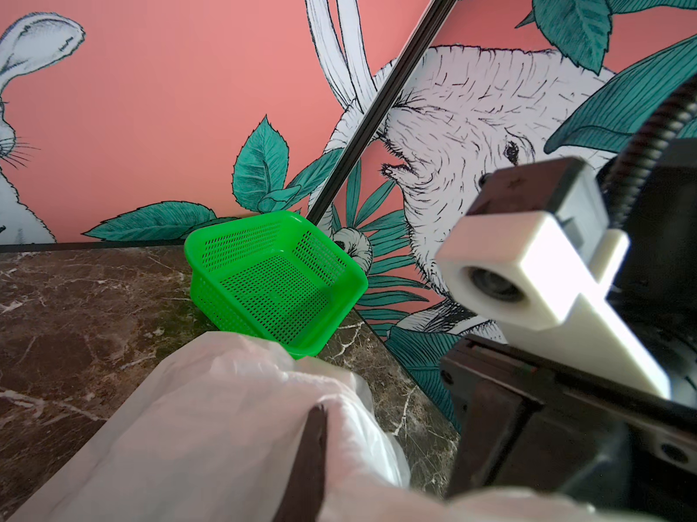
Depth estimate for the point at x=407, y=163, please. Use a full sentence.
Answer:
The estimated depth of the point at x=407, y=163 from the camera is 0.750 m.
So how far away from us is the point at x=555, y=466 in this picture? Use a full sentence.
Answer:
The point at x=555, y=466 appears at a camera distance of 0.105 m.
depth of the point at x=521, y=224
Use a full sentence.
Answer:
Relative to the camera, the point at x=521, y=224 sits at a depth of 0.091 m.
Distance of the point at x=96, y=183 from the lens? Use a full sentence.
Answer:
The point at x=96, y=183 lies at roughly 0.412 m from the camera.
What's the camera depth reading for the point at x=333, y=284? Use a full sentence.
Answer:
The point at x=333, y=284 appears at a camera distance of 0.732 m.
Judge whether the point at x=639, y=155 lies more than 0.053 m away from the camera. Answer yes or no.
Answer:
Yes
